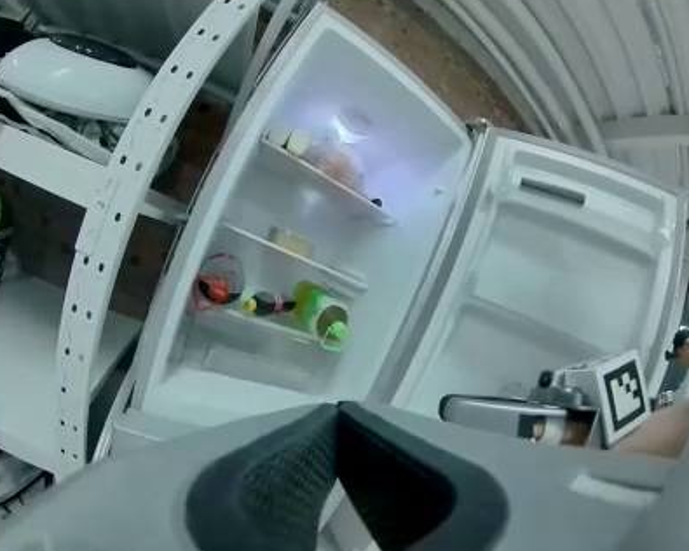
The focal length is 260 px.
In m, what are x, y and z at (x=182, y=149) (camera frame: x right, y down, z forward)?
(-0.558, -0.439, 0.773)

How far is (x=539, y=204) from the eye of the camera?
0.44 metres

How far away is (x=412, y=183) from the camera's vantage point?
0.70 metres

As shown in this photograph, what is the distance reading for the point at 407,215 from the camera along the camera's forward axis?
680mm

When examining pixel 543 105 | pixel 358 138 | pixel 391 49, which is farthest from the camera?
pixel 543 105

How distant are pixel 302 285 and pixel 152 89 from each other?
64.9 centimetres

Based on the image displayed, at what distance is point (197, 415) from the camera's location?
1.359 feet

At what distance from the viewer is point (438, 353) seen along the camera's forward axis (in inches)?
19.25

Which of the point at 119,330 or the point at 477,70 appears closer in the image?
the point at 119,330

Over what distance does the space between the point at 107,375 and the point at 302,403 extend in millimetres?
472

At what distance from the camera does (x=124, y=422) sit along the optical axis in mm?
320

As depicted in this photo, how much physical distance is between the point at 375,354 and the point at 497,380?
27.1 cm

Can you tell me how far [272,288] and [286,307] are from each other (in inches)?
5.18

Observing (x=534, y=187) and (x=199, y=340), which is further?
(x=199, y=340)

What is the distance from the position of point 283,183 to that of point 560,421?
0.86 metres

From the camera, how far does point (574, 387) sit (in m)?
0.18

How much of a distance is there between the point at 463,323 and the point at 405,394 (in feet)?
0.61

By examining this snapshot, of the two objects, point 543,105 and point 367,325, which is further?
point 543,105

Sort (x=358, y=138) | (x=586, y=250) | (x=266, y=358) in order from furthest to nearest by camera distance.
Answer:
(x=358, y=138) > (x=266, y=358) > (x=586, y=250)

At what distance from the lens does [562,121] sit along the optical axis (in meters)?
1.30

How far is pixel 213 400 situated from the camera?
0.45 meters

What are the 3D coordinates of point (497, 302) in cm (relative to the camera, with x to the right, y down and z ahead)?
(29.6, 5.2, 46.6)

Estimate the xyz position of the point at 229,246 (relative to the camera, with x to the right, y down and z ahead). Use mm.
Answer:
(-348, -88, 755)
